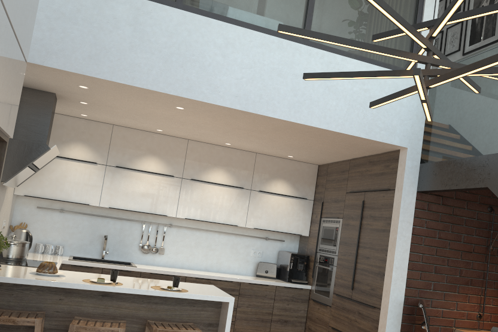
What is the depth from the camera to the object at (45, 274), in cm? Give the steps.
Edges: (30, 273), (64, 275)
True size across the view ≈ 27.4 cm
Size in pixels = √((64 - 30)² + (275 - 273)²) = 34 px
Focal length ≈ 530 px
Depth = focal length × true size / size in pixels = 530 × 27.4 / 34 = 427.1 cm
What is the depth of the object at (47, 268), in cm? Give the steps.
Edges: (36, 269), (58, 270)
True size across the view ≈ 16.8 cm
Size in pixels = √((58 - 36)² + (270 - 269)²) = 22 px
Depth = focal length × true size / size in pixels = 530 × 16.8 / 22 = 404.7 cm
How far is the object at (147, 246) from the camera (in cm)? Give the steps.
Edges: (151, 223), (151, 252)
True size across the view ≈ 35.1 cm
Size in pixels = 252 - 223 = 29 px
Depth = focal length × true size / size in pixels = 530 × 35.1 / 29 = 641.5 cm
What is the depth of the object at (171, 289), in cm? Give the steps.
Edges: (150, 286), (187, 291)
True size across the view ≈ 30.5 cm
Size in pixels = √((187 - 150)² + (291 - 286)²) = 37 px
Depth = focal length × true size / size in pixels = 530 × 30.5 / 37 = 436.9 cm
